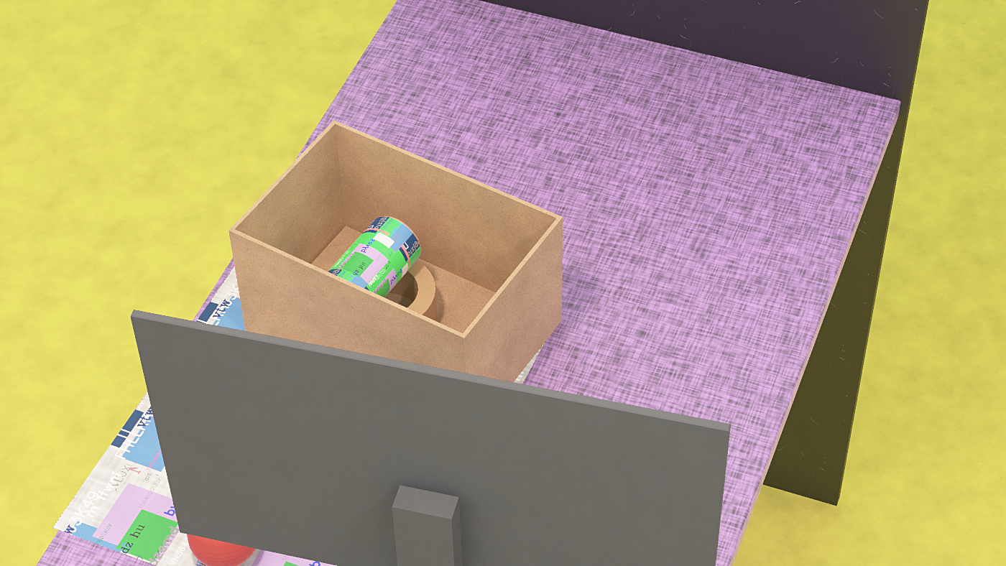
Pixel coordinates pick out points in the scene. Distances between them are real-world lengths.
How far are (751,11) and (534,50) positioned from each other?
28.6 cm

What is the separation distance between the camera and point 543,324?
229.0cm

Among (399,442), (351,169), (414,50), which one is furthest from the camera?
(414,50)

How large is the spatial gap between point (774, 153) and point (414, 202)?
18.76 inches

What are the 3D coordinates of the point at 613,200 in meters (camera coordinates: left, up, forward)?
(-0.133, 0.100, 2.466)

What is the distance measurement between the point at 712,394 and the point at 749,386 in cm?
4.3

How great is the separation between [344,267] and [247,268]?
0.348 feet

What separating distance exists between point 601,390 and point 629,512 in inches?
19.41

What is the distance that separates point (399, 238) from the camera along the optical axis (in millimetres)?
2274

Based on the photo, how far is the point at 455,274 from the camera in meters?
2.382

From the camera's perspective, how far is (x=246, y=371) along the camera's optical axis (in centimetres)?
177.5

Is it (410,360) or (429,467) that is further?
(410,360)

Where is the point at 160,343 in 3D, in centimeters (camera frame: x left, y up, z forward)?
(29.7, -5.3, 177.7)

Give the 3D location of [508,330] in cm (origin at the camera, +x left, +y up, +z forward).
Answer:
(-0.6, -5.1, 220.1)

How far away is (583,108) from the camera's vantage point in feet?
8.444

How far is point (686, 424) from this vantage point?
1673 millimetres

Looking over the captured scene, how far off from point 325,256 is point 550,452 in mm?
726

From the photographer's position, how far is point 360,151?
2324 mm

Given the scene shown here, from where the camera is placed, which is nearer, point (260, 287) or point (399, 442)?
point (399, 442)

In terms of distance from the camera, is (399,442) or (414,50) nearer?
(399,442)

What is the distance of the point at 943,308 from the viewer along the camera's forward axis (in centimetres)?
348.3

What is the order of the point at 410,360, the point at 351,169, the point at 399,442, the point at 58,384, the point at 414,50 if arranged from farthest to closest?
the point at 58,384 > the point at 414,50 > the point at 351,169 > the point at 410,360 > the point at 399,442

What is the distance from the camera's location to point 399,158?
2293 mm
